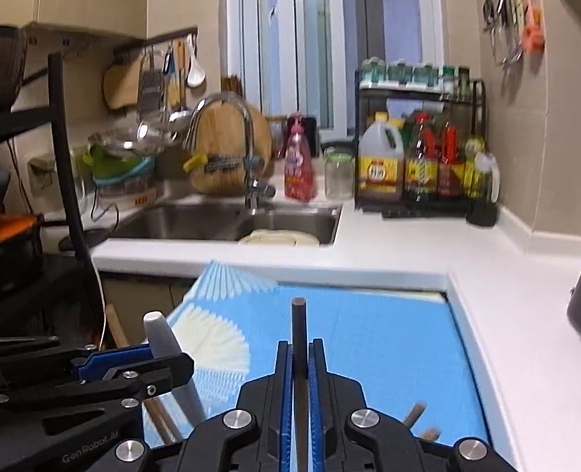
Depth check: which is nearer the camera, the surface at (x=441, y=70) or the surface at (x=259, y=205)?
The surface at (x=441, y=70).
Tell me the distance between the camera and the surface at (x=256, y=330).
About 53.3 cm.
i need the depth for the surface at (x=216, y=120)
About 102.9 cm.
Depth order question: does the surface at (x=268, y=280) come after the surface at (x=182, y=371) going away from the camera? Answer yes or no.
Yes.
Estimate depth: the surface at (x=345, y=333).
About 52.3 cm.
